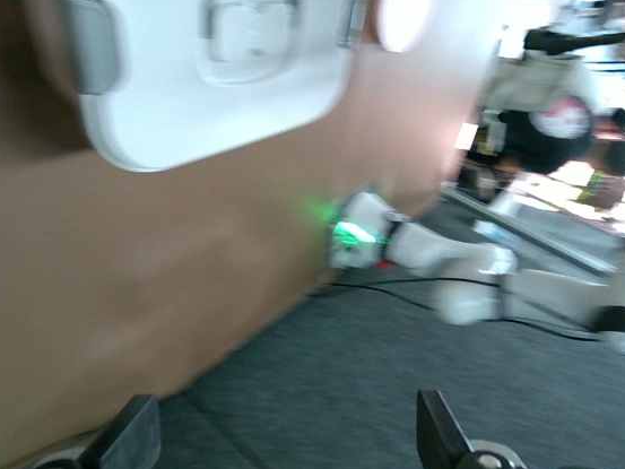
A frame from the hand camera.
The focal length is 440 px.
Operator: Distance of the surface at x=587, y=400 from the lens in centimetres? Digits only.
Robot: 107.2
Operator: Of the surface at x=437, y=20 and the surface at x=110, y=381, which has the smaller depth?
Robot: surface at x=110, y=381
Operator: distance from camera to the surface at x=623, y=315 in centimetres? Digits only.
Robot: 66.8
